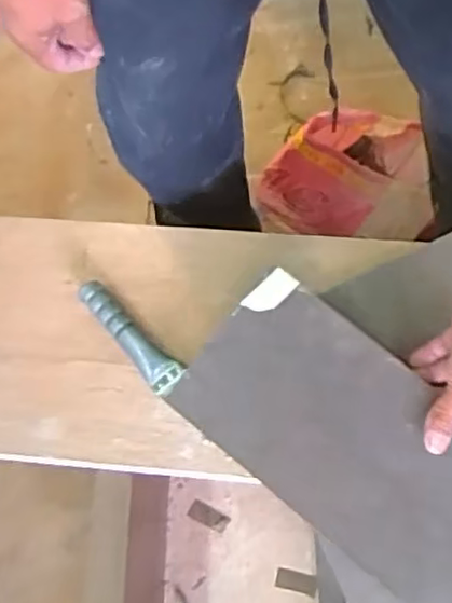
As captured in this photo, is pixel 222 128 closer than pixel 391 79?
Yes

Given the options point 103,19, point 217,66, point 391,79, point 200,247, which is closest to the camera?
point 103,19

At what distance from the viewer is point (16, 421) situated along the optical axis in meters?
0.702

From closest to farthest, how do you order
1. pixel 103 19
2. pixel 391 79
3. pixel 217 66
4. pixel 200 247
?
pixel 103 19 → pixel 217 66 → pixel 200 247 → pixel 391 79

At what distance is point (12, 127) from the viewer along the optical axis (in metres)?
1.266

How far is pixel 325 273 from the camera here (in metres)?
0.727

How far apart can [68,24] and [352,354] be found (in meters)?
0.362

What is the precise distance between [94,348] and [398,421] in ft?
1.029

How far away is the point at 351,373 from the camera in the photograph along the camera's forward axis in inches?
24.57

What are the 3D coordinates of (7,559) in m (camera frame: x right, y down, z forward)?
(-0.237, 0.284, 0.831)

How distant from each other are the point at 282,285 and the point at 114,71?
9.35 inches

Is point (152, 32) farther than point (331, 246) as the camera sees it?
No

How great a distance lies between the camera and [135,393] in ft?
2.311

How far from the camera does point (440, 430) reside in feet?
1.901

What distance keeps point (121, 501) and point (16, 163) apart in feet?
2.446

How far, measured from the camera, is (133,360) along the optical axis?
70.1 cm

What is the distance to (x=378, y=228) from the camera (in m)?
1.048

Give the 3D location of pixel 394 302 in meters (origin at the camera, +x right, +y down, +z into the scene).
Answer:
(0.165, 0.001, 0.672)

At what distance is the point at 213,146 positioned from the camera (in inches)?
30.15

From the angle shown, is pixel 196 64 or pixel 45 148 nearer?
pixel 196 64

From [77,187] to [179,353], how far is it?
0.632m

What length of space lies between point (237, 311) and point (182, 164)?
187mm

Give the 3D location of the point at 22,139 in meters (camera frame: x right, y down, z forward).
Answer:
(-0.343, -0.279, 1.261)
